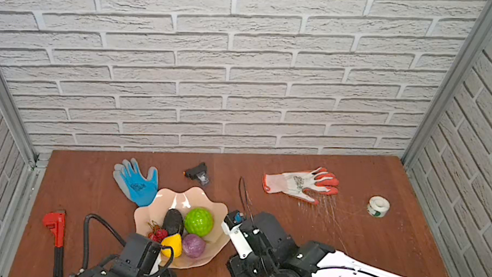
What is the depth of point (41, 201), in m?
1.13
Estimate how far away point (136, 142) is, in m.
1.24
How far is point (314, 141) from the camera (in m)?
1.25
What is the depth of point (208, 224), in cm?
100.3
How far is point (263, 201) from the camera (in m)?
1.16
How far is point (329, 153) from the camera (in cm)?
128.2
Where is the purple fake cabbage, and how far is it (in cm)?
(193, 246), 96.7 cm
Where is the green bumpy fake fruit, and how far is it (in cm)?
(199, 222), 99.4 cm
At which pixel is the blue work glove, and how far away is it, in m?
(141, 190), 1.144 m
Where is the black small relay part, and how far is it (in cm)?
(199, 172), 118.7 cm
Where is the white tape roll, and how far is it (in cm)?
(378, 206), 110.5 cm
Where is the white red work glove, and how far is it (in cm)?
(302, 184), 117.7 cm
